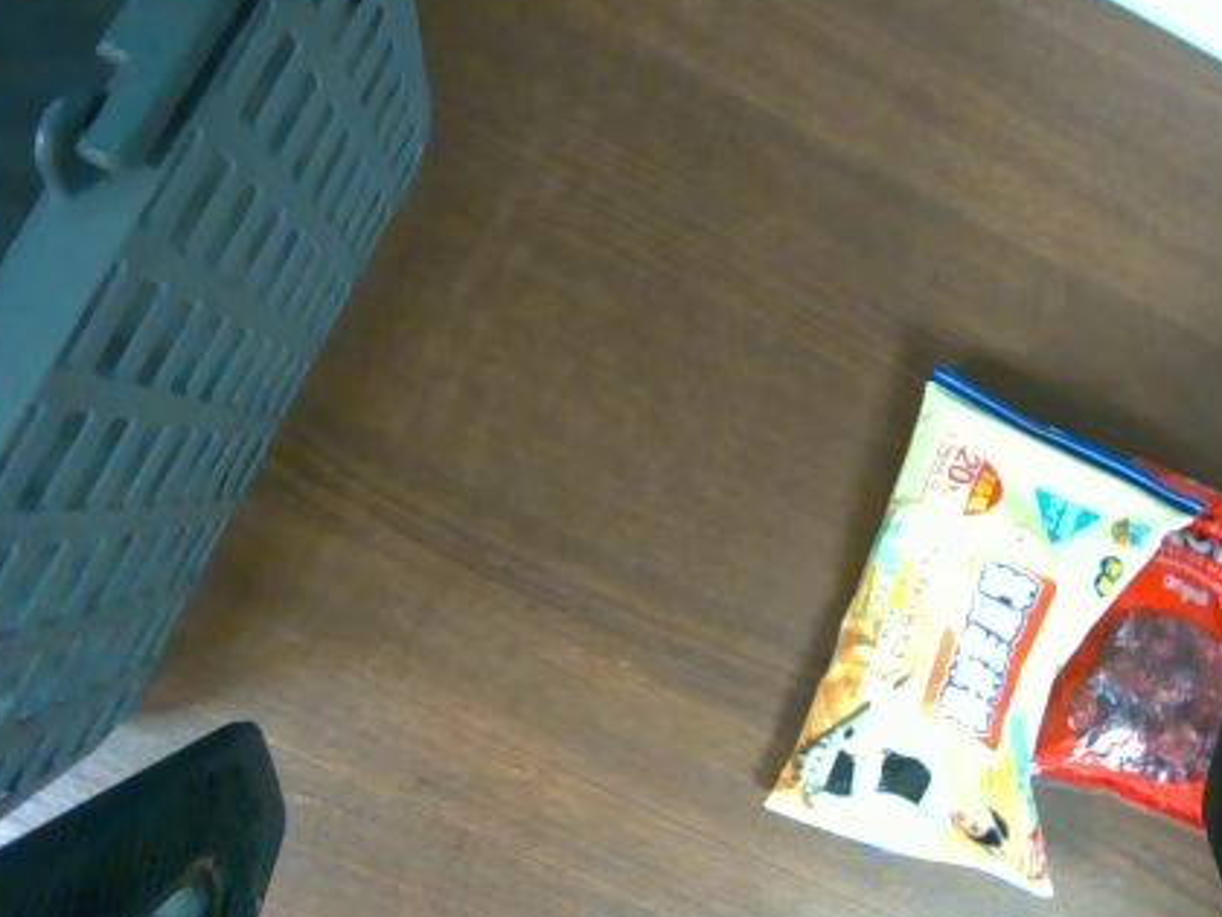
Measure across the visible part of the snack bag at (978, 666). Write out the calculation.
Actual size ≈ 20.5 cm
Edges: (905, 855), (1068, 437)
Size in the image = sqrt((1068 - 905)^2 + (855 - 437)^2) = 449 px
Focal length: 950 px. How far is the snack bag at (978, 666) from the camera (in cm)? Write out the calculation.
Distance = focal length * actual size / size in the image = 950 * 20.5 / 449 = 43.4 cm
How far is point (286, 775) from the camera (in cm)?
42.5
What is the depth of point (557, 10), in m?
0.475
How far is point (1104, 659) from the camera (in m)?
0.448
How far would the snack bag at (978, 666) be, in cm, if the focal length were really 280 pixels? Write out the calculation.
Distance = focal length * actual size / size in the image = 280 * 20.5 / 449 = 12.8 cm
